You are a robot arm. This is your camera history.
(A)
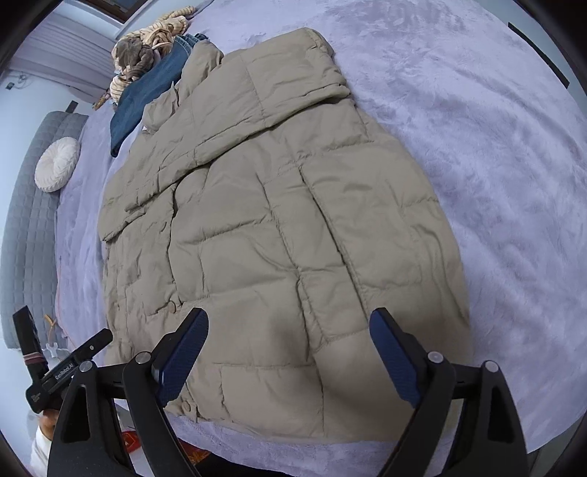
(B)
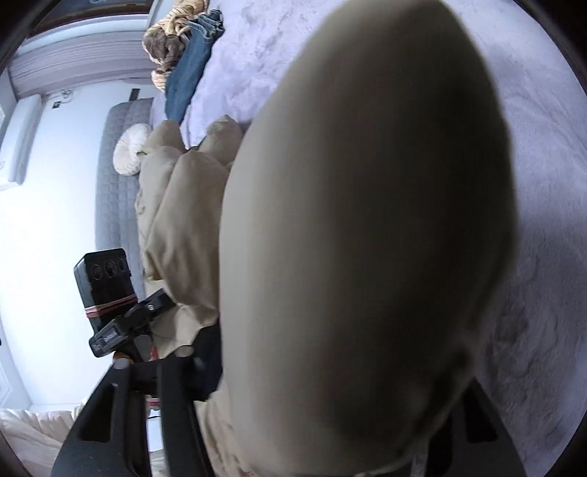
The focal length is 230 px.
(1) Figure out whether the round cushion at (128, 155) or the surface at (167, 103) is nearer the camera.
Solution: It's the surface at (167, 103).
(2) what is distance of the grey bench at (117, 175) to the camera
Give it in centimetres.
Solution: 117.5 centimetres from the camera.
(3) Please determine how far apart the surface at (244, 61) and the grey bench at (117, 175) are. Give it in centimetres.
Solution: Somewhere around 150.3 centimetres.
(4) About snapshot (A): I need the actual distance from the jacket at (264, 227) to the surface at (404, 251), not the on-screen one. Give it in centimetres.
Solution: Looks like 11.4 centimetres.
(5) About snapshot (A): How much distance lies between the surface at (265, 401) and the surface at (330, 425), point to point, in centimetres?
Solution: It's about 6.1 centimetres.
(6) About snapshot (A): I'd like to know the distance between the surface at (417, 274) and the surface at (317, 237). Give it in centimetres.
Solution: It's about 8.1 centimetres.
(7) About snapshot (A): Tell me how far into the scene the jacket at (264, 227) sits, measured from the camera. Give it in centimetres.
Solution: The depth is 19.2 centimetres.
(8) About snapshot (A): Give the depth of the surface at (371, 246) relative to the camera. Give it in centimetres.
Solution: Approximately 15.5 centimetres.
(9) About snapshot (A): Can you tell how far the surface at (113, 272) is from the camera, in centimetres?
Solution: About 34.7 centimetres from the camera.
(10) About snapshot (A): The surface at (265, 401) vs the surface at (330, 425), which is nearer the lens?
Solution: Closer: the surface at (330, 425)
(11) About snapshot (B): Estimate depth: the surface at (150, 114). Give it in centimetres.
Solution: Close to 124.8 centimetres.
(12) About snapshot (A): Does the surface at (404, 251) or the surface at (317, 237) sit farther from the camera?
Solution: Farther: the surface at (317, 237)
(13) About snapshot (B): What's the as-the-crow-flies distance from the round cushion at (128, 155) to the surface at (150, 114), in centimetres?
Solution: Close to 46.1 centimetres.
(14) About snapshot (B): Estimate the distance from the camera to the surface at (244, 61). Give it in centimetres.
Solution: Roughly 21.4 centimetres.
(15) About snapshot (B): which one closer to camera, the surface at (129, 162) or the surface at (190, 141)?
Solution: The surface at (190, 141) is in front.
